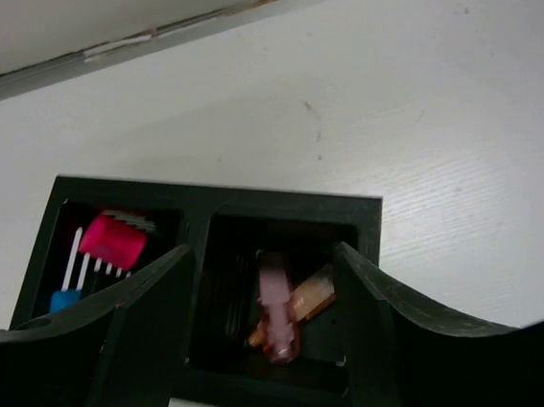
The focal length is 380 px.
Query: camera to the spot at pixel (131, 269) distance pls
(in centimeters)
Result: 23
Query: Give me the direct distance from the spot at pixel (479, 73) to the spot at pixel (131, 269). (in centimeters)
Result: 33
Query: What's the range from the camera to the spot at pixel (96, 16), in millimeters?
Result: 402
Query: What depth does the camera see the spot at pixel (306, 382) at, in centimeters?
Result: 18
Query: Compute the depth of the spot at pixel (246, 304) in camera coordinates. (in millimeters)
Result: 270
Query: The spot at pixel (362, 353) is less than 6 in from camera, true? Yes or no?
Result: Yes
